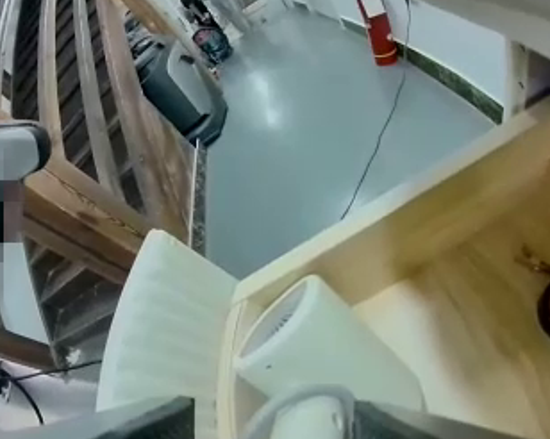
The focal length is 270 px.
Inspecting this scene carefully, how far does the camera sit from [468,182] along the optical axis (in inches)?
6.43

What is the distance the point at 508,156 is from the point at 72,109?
2.011m

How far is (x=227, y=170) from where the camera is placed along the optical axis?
1709 millimetres

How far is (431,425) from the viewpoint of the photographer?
0.179 feet

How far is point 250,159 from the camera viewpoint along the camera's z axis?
1661mm

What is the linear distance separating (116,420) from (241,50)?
4.139 meters

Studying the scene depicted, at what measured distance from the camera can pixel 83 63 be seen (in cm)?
94.6

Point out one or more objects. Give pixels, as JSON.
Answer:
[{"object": "hair dryer", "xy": [318, 348]}, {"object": "open drawer", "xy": [463, 304]}]

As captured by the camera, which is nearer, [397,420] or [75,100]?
[397,420]

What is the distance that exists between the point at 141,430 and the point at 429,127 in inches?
54.40

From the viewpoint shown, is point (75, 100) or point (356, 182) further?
point (75, 100)

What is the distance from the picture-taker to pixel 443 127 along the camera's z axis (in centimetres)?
108.2

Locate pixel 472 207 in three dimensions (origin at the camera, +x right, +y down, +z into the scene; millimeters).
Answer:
(148, -14, 179)

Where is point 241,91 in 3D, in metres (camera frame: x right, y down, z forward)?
(-0.299, -1.192, 2.449)

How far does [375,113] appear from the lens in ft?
4.460

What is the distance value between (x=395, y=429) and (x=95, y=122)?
1.131 metres

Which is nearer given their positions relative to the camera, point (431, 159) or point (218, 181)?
point (431, 159)

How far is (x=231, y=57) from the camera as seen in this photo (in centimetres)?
349.1
